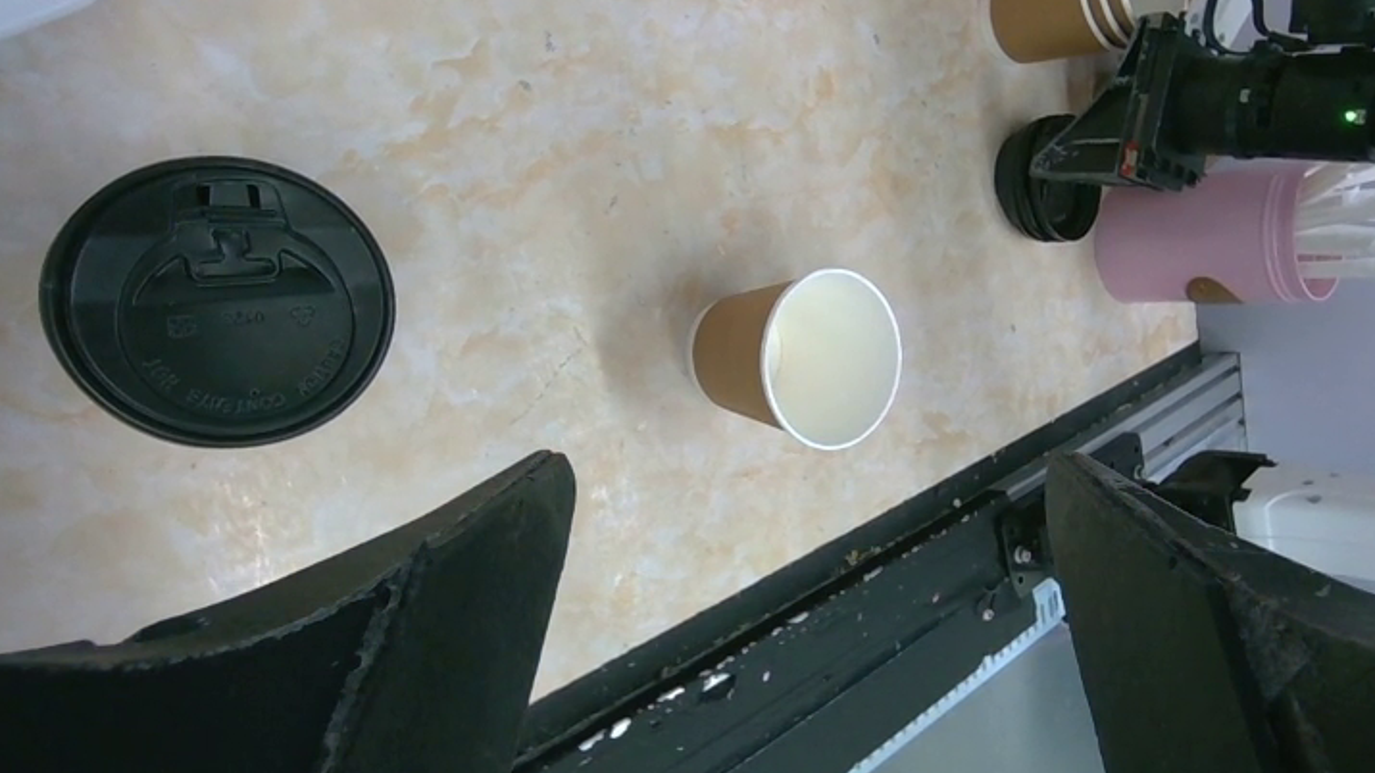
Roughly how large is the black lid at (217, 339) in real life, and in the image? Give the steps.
True size ≈ 8.7 cm
Endpoints: (217, 156), (217, 447)
Size in the image = 447 - 156 = 291 px
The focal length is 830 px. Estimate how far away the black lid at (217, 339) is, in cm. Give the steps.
Distance from the camera = focal length * true size / size in the image = 830 * 8.7 / 291 = 24.8 cm
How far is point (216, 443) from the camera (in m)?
0.250
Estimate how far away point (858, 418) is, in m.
0.428
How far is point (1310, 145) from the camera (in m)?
0.443
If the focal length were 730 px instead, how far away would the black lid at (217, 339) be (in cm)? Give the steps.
Distance from the camera = focal length * true size / size in the image = 730 * 8.7 / 291 = 21.8 cm
